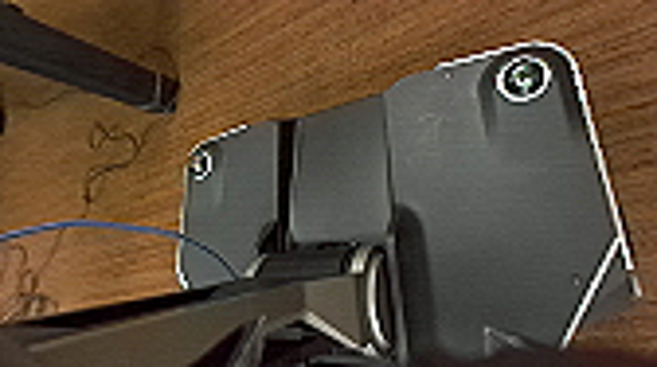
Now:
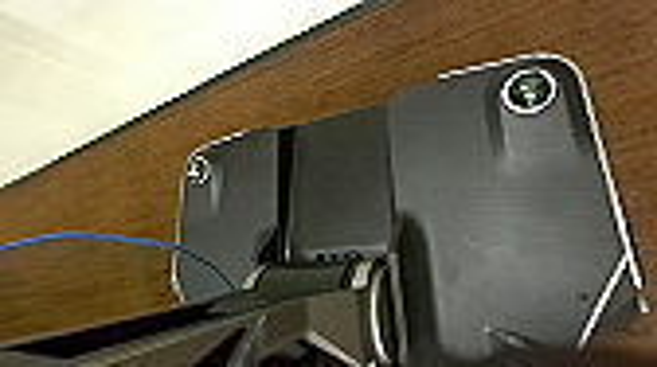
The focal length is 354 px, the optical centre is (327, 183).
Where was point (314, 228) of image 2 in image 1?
[315, 218]
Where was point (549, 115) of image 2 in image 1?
[542, 103]
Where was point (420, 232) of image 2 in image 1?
[416, 221]
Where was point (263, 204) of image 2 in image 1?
[265, 196]
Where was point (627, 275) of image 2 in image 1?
[619, 257]
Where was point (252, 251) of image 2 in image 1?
[253, 242]
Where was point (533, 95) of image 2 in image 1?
[528, 82]
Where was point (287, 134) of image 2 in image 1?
[287, 126]
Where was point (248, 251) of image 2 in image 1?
[249, 242]
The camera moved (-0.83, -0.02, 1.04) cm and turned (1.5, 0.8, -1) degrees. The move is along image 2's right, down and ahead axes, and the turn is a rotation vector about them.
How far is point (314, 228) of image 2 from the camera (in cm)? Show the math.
In image 1: (315, 218)
Lens distortion: small
Without the rotation = (315, 218) rotated by (-1.5, -0.8, 1) degrees = (309, 227)
Disparity in x = 309 − 314 = -5 px, too small to triangulate
Depth by eye ≈ 55.3 cm
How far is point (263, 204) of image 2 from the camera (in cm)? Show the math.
In image 1: (265, 196)
Lens distortion: small
Without the rotation = (265, 196) rotated by (-1.5, -0.8, 1) degrees = (260, 204)
Disparity in x = 260 − 263 = -3 px, too small to triangulate
Depth by eye ≈ 57.3 cm
